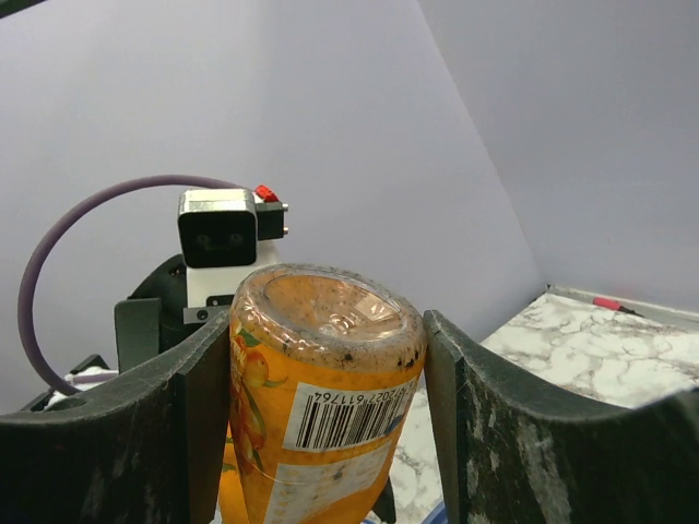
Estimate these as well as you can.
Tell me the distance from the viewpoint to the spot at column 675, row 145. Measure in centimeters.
The spot at column 675, row 145 sits about 58.8cm away.
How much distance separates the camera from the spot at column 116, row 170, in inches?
I'd say 27.6in.
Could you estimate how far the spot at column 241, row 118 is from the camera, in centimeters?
It's about 75.6cm away.
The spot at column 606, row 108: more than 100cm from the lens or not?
No
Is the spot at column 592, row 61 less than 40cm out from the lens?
No
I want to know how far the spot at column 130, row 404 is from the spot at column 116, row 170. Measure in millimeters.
It comes to 741mm.
